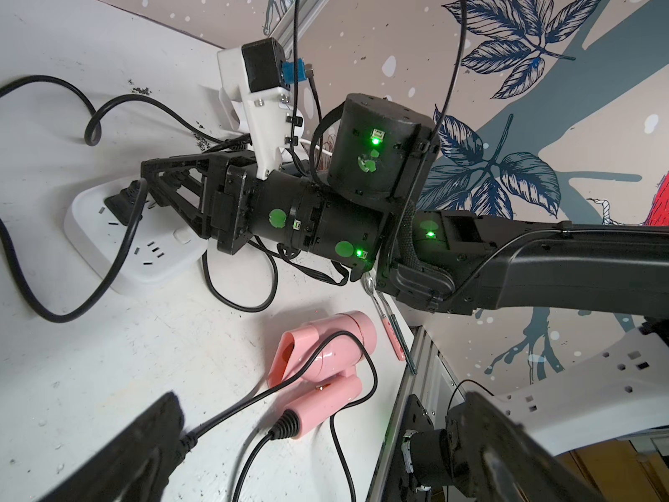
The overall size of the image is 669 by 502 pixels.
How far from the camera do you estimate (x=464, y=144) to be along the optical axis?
552 millimetres

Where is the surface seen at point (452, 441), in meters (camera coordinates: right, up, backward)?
(0.152, -0.232, -0.380)

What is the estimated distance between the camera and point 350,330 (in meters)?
0.36

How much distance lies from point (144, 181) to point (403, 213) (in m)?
0.21

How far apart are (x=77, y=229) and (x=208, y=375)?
16.3 centimetres

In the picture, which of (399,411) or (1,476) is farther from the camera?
(399,411)

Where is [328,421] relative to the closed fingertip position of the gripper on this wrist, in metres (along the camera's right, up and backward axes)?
(-0.003, -0.152, -0.263)

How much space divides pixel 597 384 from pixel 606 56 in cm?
44.4

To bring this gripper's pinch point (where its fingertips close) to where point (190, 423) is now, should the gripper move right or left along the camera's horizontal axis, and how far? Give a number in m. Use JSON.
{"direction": "left", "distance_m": 0.120}

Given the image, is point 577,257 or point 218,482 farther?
point 218,482

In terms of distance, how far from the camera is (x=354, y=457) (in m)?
0.37

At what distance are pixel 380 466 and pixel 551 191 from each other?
19.94 inches

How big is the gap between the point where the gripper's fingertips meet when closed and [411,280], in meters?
0.14

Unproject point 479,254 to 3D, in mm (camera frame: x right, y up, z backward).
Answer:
(106, -2, -215)

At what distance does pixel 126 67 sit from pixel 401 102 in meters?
0.47

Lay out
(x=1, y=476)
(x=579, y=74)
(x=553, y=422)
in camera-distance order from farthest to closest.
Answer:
(x=579, y=74), (x=553, y=422), (x=1, y=476)

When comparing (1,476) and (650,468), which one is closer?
(1,476)

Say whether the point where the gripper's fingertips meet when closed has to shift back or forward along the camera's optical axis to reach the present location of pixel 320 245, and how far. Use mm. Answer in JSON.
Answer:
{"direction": "forward", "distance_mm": 135}

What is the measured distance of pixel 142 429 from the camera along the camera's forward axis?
75mm

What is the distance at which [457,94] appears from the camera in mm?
533

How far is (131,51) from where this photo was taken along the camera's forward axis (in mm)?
366

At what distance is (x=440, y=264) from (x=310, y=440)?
9.72 inches

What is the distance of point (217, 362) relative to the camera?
28.1 cm

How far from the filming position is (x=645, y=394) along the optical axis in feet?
0.84

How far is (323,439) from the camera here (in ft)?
1.13

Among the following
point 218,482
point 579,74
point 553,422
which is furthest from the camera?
point 579,74

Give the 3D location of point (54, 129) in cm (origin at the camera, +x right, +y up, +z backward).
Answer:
(-26.8, 10.8, -25.1)
